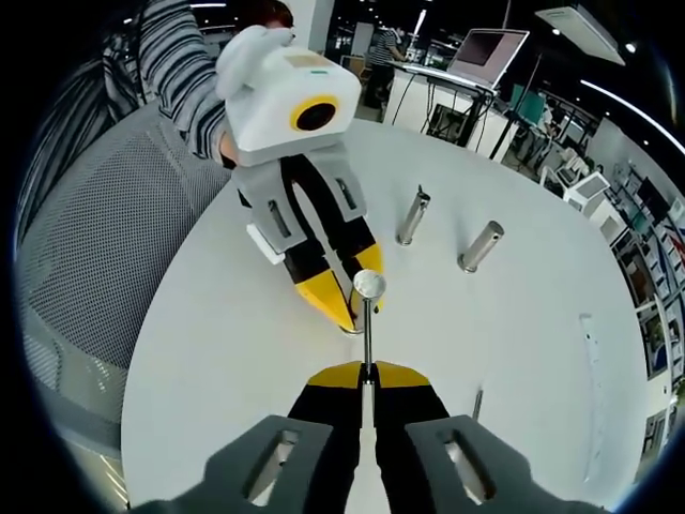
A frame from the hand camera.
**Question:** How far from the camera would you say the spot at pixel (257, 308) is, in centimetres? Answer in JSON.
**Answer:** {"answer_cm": 17.4}

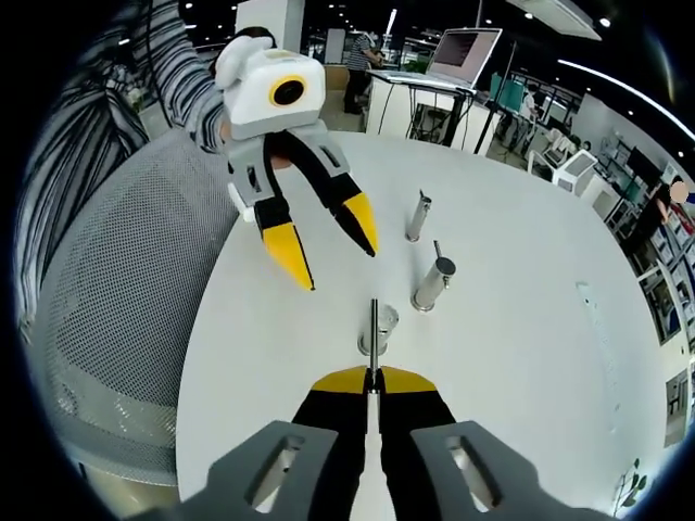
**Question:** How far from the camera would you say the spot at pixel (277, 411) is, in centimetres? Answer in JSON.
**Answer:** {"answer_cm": 15.3}

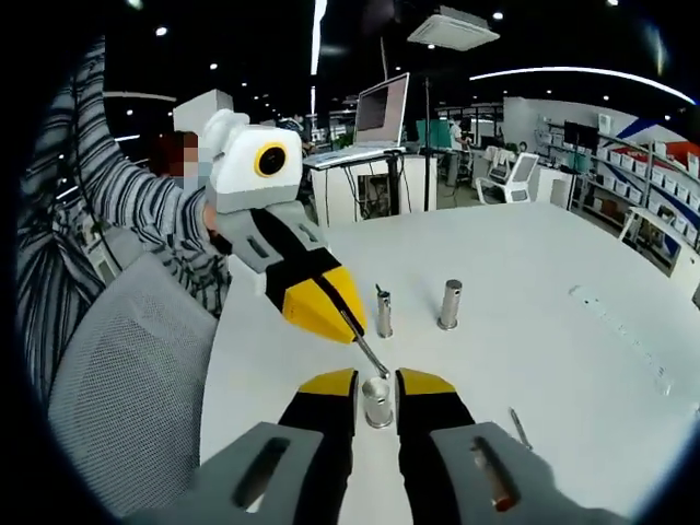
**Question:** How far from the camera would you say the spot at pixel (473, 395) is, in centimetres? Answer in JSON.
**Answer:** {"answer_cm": 18.9}

